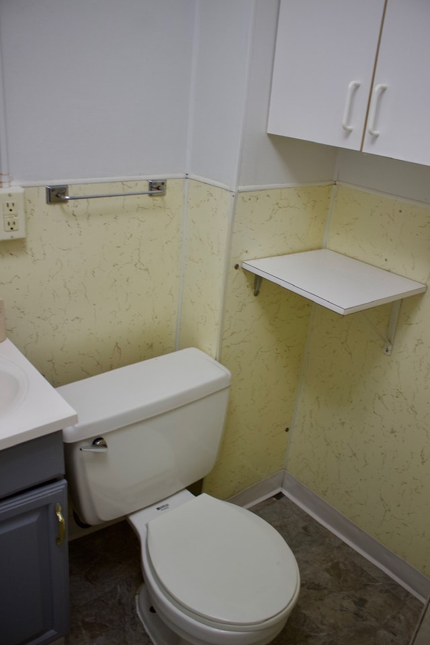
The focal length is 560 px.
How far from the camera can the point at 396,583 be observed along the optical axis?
6.00 feet

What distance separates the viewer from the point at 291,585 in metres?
1.35

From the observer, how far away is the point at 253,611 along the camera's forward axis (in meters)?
1.27

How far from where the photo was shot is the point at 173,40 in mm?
1470

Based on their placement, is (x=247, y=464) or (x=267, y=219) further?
(x=247, y=464)

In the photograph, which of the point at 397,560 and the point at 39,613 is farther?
the point at 397,560

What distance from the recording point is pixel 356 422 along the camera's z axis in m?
1.85

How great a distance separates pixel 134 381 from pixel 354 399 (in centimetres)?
76

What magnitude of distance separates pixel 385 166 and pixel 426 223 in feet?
0.69

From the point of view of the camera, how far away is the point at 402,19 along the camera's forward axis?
1.18 meters

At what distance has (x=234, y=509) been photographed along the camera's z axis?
1548 millimetres

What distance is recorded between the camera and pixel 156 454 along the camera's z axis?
4.96ft

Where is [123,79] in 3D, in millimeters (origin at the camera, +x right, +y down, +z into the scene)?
(-232, -613, 1415)

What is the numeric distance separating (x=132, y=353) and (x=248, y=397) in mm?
413

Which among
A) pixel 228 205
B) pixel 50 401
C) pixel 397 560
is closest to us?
pixel 50 401

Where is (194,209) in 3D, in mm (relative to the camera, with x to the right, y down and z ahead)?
(-60, -328, 1633)

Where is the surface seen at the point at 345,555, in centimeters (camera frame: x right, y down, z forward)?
(45, 80, 192)

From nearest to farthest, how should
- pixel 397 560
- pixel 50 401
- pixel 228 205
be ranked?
1. pixel 50 401
2. pixel 228 205
3. pixel 397 560

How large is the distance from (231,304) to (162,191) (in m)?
0.38

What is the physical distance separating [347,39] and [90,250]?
817mm

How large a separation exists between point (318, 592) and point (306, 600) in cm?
5

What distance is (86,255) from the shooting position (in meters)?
1.51

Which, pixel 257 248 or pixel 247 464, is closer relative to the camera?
pixel 257 248
